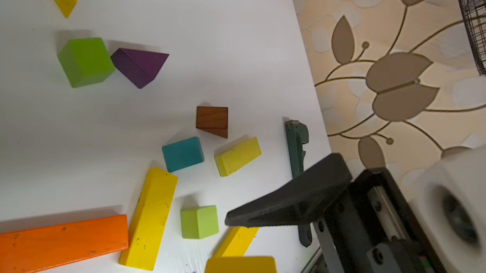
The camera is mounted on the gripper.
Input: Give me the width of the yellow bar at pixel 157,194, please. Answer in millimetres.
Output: The width across the yellow bar at pixel 157,194 works out to 32 millimetres.
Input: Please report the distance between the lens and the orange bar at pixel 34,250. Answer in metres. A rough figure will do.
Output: The estimated depth of the orange bar at pixel 34,250 from the camera is 0.18 metres.
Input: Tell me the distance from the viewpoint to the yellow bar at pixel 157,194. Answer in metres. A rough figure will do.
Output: The camera sees the yellow bar at pixel 157,194 at a depth of 0.26 metres.
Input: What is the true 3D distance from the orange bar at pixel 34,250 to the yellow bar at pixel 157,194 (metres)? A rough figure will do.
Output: As the crow flies, the orange bar at pixel 34,250 to the yellow bar at pixel 157,194 is 0.10 metres.
